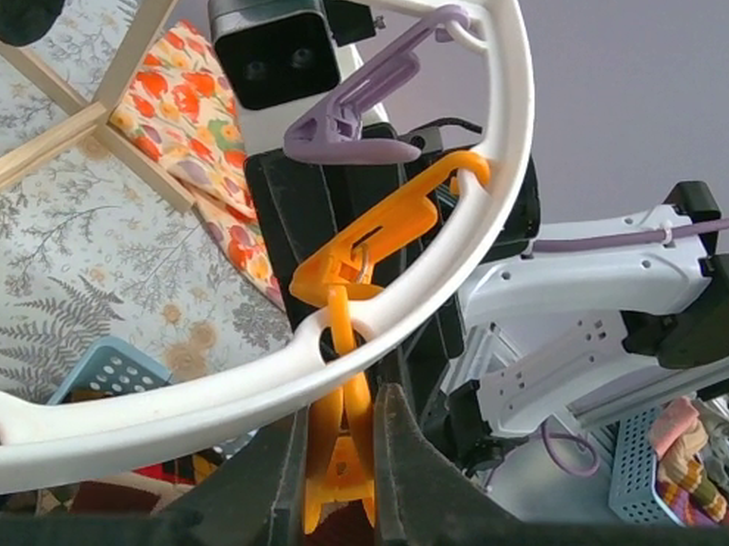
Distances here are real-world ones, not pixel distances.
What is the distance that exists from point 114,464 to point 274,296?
645mm

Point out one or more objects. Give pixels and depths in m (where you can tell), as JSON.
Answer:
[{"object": "orange clip", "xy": [337, 451], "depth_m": 0.123}, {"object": "hanger", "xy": [94, 423]}]

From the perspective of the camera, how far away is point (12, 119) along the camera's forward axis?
0.643 m

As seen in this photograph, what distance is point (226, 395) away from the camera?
3.93 inches

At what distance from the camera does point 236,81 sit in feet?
0.804

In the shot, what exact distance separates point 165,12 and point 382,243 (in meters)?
0.528

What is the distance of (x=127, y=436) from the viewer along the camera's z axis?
0.092 m

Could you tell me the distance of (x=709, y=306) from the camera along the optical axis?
1.391 feet

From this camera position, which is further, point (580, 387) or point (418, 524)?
point (580, 387)

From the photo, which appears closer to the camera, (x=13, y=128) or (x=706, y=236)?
(x=706, y=236)

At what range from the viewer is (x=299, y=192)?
243 millimetres

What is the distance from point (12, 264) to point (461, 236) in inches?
21.25

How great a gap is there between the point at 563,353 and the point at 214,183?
1.376 feet

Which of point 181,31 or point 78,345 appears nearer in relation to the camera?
point 78,345

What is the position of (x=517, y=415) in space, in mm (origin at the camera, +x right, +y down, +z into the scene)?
(150, 141, 617)

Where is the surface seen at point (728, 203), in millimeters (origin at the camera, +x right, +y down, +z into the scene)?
(449, -85, 789)

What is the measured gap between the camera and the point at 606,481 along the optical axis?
988mm

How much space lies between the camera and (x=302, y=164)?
0.785 feet
